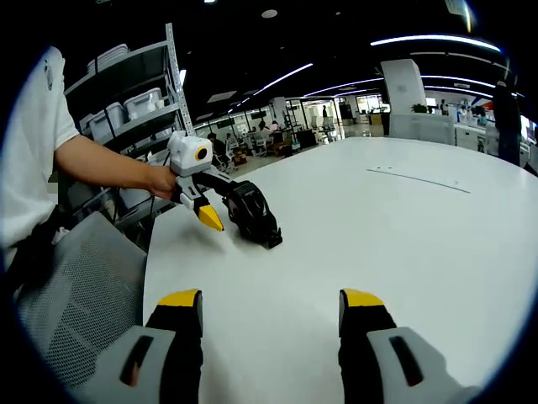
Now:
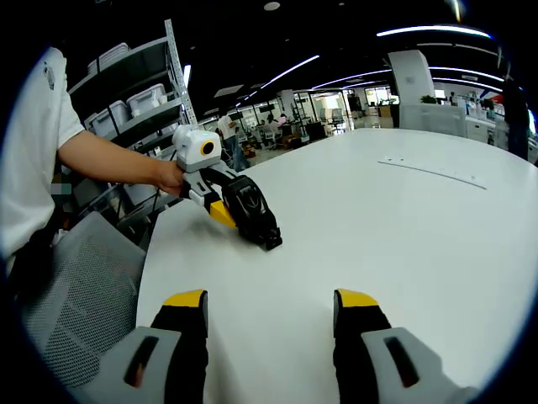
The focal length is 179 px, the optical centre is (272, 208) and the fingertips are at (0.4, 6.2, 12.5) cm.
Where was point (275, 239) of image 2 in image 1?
[276, 237]
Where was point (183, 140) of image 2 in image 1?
[178, 145]
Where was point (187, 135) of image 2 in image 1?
[182, 141]
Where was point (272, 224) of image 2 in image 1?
[273, 225]
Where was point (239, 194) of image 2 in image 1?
[245, 197]
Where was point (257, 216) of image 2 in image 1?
[260, 218]
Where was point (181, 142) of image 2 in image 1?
[176, 148]
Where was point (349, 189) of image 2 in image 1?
[342, 195]
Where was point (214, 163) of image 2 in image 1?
[207, 168]
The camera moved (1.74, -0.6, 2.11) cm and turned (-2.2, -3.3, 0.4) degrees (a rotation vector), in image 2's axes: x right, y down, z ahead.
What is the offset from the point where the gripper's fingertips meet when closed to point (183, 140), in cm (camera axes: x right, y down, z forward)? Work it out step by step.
Same point in image 1: (178, 145)
Lens distortion: too large to triangulate
Depth by eye ≈ 25.5 cm
Right of the camera ≈ -14.7 cm
Down from the camera ≈ -11.3 cm
From the fingertips = (right, down, depth) - fingertips = (-14.7, -11.3, 25.5) - (0.4, 6.2, 12.5) = (-15.1, -17.5, 13.0) cm
If I closed now, would that point be between the fingertips? no
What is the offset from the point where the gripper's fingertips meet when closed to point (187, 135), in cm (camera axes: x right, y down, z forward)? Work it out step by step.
Same point in image 1: (182, 141)
Lens distortion: too large to triangulate
Depth by eye ≈ 25.2 cm
Right of the camera ≈ -13.8 cm
Down from the camera ≈ -11.9 cm
From the fingertips = (right, down, depth) - fingertips = (-13.8, -11.9, 25.2) - (0.4, 6.2, 12.5) = (-14.2, -18.1, 12.7) cm
If I closed now, would that point be between the fingertips? no
